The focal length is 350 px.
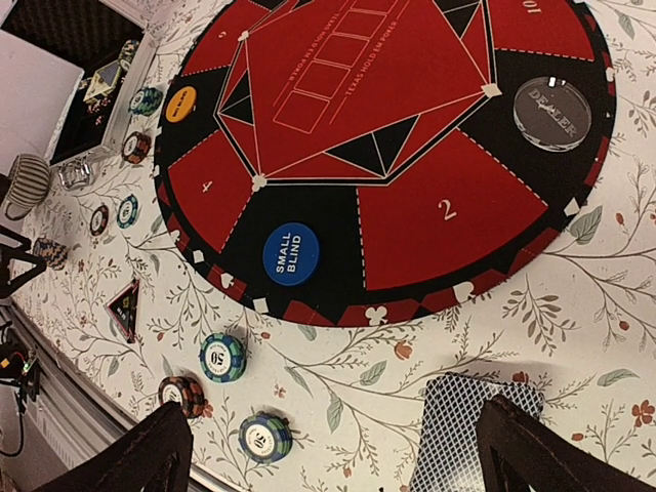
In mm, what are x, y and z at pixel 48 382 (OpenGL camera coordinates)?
(-437, -215, -391)

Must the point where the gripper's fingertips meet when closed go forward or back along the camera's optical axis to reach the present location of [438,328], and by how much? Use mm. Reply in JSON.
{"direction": "forward", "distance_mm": 122}

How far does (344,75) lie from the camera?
0.285 metres

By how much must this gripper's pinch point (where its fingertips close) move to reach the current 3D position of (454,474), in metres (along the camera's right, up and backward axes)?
(0.074, -0.086, -0.077)

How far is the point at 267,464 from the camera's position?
0.238m

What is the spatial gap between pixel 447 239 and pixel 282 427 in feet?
0.587

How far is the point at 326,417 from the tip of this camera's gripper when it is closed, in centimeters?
15.4

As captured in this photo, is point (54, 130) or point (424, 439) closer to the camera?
point (424, 439)

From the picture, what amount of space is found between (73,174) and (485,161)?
0.563 metres

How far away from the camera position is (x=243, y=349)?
261 millimetres

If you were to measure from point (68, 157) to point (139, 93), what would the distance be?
0.168 metres

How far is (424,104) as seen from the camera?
0.249 m

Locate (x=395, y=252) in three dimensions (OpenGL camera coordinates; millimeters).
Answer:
(44, -6, -234)

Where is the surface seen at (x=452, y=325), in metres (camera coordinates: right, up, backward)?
(0.079, -0.052, -0.212)

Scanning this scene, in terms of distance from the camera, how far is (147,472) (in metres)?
0.069

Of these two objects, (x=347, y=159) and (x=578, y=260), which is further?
(x=347, y=159)

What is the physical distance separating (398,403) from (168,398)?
0.199 meters

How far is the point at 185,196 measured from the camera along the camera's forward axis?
12.89 inches

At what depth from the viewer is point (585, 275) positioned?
0.601 feet

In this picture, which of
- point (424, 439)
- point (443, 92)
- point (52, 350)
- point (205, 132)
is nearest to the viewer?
point (424, 439)

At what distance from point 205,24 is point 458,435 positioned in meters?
0.543

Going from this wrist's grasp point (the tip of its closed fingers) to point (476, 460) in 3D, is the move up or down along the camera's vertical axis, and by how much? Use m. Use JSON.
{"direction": "down", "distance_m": 0.076}

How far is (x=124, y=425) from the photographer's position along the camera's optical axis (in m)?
0.308

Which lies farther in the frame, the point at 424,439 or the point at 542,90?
the point at 542,90

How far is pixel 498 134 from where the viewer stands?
0.729ft

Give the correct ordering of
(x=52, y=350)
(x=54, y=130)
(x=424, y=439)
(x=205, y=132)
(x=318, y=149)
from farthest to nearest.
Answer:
(x=54, y=130)
(x=52, y=350)
(x=205, y=132)
(x=318, y=149)
(x=424, y=439)

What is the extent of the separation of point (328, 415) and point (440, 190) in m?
0.177
